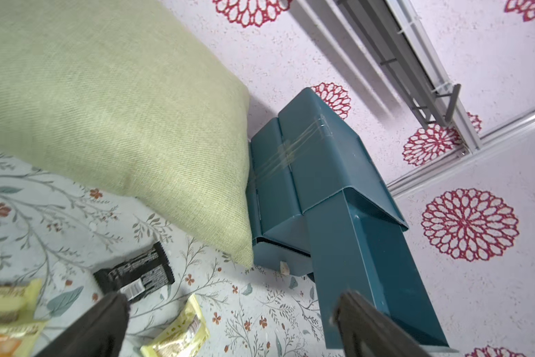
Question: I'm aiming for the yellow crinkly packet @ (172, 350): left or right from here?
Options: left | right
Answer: left

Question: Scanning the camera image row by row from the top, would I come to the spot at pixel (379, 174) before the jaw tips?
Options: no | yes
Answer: yes

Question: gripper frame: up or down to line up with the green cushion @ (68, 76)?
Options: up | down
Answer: up

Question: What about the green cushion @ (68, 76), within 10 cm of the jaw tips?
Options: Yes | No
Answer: No

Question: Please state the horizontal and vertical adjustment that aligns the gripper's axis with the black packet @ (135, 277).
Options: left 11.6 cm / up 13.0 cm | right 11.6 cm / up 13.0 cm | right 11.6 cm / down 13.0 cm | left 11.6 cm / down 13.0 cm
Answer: left 11.6 cm / down 13.0 cm

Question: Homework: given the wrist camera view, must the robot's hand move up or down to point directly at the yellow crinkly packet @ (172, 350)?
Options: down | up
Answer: down

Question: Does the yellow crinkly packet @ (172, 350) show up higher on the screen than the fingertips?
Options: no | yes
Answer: no

